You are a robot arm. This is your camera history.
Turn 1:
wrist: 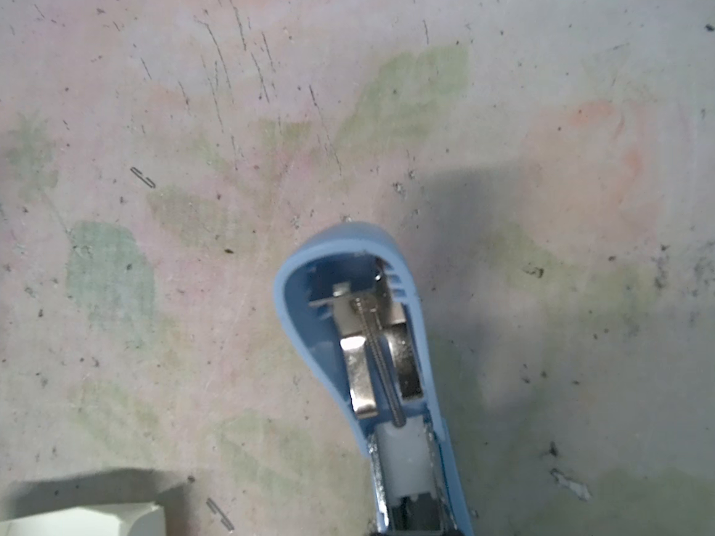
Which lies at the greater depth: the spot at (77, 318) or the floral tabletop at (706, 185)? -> The spot at (77, 318), it's more distant.
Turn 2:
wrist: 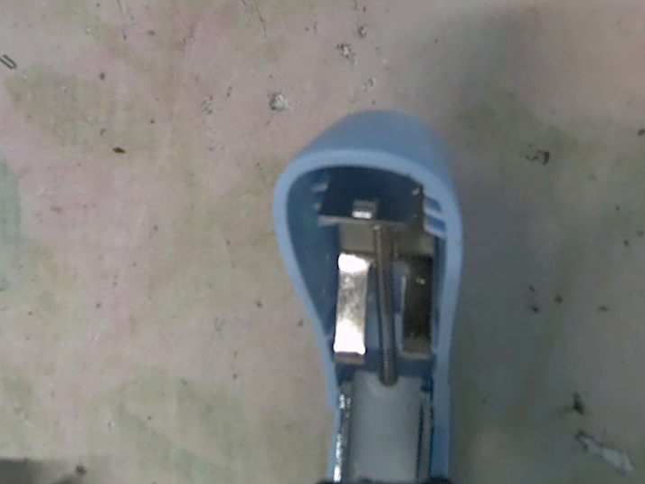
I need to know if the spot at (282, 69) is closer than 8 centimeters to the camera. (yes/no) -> No.
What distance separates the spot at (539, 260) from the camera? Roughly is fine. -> Depth: 13 centimeters.
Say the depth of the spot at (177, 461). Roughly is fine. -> Depth: 15 centimeters.
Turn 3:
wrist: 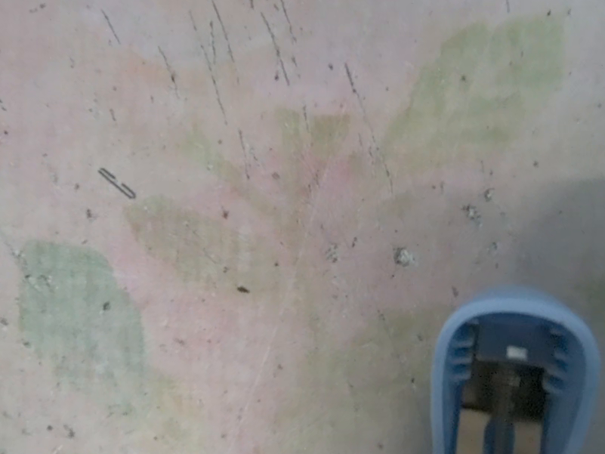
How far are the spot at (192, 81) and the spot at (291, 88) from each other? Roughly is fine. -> It comes to 3 centimeters.
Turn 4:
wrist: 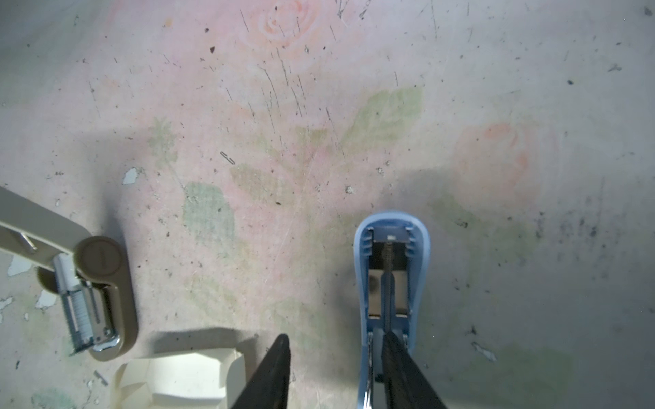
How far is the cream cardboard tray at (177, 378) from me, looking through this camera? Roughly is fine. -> The camera is 13 centimeters from the cream cardboard tray at (177, 378).
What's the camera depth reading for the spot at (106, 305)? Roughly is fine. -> The camera is 13 centimeters from the spot at (106, 305).
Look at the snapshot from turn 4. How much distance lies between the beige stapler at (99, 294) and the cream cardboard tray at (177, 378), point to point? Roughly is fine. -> 6 centimeters
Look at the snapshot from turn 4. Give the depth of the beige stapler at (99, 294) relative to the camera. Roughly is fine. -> Close to 13 centimeters.
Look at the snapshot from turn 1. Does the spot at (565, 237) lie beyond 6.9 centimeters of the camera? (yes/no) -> Yes.
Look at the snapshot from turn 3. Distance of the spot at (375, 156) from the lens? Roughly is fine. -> It's 13 centimeters away.
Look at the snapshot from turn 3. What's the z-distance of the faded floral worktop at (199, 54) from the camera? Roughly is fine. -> Somewhere near 15 centimeters.
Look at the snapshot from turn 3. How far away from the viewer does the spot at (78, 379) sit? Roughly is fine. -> It's roughly 14 centimeters from the lens.
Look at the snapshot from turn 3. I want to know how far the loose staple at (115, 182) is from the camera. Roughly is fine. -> Estimated at 15 centimeters.
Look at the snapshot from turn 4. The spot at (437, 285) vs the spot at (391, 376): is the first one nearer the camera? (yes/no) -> No.
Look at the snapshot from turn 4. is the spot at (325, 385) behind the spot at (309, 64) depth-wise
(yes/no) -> No.
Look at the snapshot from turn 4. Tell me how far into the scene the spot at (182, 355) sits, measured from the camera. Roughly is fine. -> Roughly 12 centimeters.
